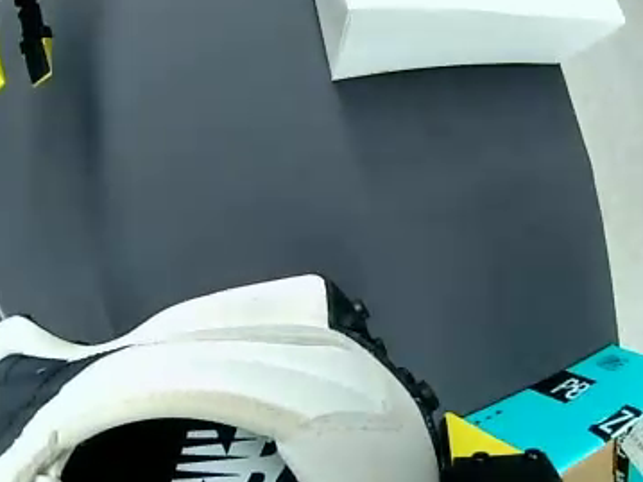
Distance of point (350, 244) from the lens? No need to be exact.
38cm, roughly.
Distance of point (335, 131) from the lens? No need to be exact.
38cm, roughly.
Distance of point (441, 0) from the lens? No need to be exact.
24cm, roughly.
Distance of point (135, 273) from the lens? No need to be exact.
37cm, roughly.
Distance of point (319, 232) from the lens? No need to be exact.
38cm, roughly.
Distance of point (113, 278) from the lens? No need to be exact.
37cm, roughly.
